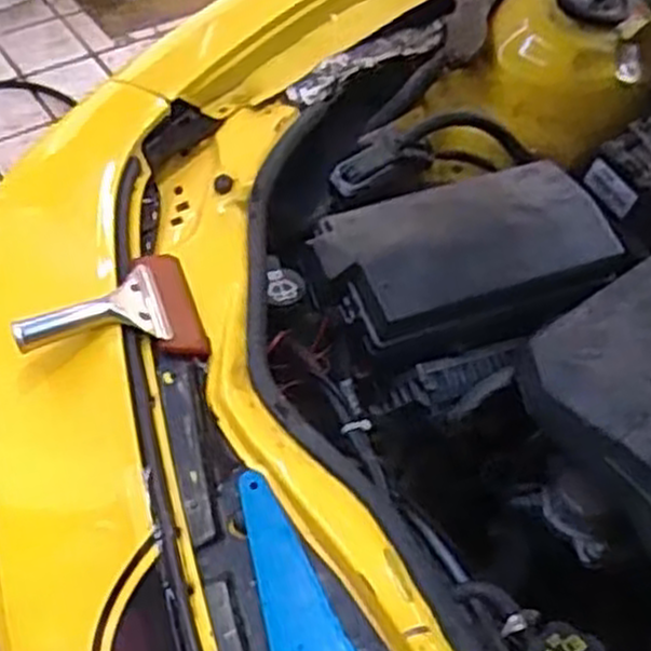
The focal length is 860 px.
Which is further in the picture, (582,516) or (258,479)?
(582,516)

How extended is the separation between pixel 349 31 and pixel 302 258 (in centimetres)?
33.4

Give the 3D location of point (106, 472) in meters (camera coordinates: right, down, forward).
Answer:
(-0.470, 0.314, 1.791)

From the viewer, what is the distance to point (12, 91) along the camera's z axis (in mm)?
2392

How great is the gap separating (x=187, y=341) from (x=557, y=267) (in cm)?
36.1

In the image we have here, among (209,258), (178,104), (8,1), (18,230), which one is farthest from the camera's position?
(8,1)

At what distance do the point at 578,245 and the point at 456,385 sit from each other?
17.8 cm

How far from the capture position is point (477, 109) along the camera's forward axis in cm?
102.4

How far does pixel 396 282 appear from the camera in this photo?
816mm

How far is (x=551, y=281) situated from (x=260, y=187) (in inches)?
11.67

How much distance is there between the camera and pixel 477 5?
106.9 centimetres

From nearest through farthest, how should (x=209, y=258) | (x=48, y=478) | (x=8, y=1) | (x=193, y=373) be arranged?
1. (x=193, y=373)
2. (x=209, y=258)
3. (x=48, y=478)
4. (x=8, y=1)

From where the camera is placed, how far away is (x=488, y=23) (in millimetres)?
1055

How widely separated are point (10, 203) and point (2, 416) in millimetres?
566

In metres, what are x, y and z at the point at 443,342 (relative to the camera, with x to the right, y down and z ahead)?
(0.117, 0.018, 0.878)

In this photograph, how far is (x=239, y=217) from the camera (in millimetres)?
859

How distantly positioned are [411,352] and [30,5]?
7.142 ft

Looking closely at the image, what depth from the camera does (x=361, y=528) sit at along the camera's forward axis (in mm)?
666

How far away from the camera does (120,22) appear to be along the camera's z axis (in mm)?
2556

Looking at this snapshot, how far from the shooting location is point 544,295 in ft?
2.88

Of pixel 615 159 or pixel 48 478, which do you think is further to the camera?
pixel 48 478

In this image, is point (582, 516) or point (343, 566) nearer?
point (343, 566)

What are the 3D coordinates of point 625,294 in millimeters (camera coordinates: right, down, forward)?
(275, -27, 827)
